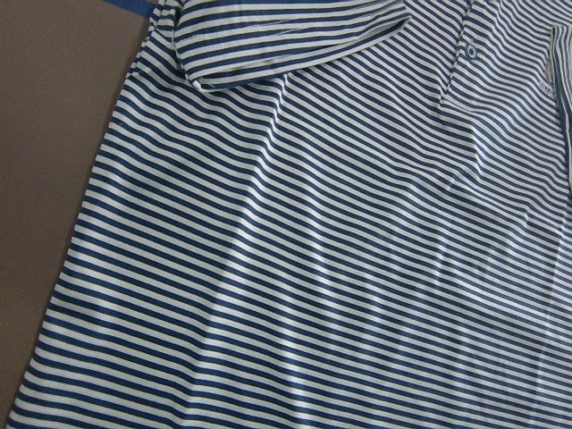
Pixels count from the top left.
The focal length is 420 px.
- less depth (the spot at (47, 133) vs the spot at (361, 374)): The spot at (47, 133).
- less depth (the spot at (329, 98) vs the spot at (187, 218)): The spot at (187, 218).
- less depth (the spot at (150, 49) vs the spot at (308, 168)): The spot at (150, 49).
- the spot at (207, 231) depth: 238 mm.
